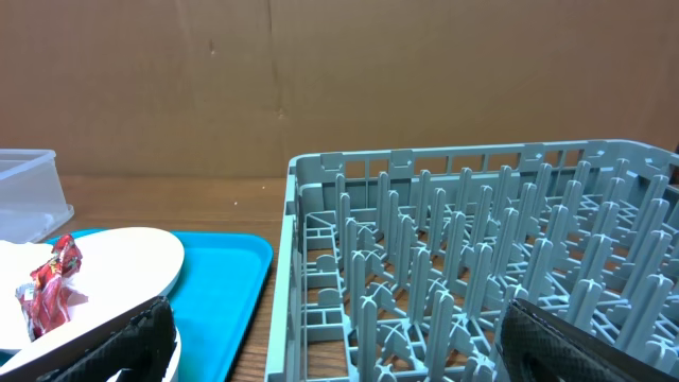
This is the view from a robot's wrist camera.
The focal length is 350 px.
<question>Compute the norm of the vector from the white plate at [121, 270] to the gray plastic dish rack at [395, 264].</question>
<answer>31.2 centimetres</answer>
